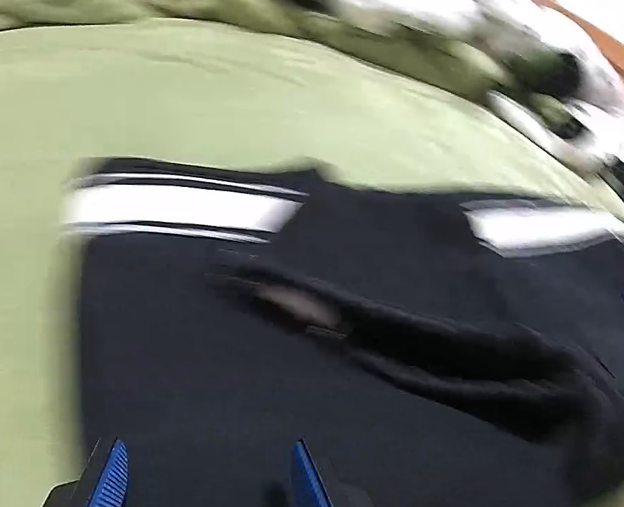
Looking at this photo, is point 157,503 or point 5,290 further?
point 5,290

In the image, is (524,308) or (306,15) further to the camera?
(306,15)

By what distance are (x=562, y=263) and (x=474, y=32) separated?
0.564 m

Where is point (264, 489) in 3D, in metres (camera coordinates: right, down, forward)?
(-0.016, 0.092, 0.150)

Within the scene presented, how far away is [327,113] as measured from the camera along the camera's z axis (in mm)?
498

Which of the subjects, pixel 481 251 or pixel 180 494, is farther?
pixel 481 251

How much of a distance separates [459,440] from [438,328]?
6.1 centimetres

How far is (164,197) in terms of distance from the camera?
0.828 feet

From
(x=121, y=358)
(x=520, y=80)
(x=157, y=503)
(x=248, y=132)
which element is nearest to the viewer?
(x=157, y=503)

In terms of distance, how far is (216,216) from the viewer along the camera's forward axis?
0.253 metres

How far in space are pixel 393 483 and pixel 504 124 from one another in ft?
2.634

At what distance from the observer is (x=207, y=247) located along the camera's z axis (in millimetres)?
237

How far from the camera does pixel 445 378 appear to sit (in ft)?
0.748

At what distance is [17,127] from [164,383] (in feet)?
1.036

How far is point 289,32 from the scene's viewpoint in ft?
2.433

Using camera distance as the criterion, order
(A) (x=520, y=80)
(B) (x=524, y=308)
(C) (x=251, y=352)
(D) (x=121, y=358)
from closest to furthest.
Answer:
(D) (x=121, y=358), (C) (x=251, y=352), (B) (x=524, y=308), (A) (x=520, y=80)

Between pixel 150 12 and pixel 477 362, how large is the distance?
745 mm

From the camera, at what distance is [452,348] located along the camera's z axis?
0.741 ft

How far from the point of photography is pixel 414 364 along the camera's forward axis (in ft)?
0.737

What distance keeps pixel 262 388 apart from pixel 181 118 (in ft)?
0.990

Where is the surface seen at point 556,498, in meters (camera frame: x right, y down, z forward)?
(0.165, 0.137, 0.207)

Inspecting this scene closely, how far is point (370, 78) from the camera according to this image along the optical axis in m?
0.677

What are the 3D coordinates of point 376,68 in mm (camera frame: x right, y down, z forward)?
(133, -343, 746)
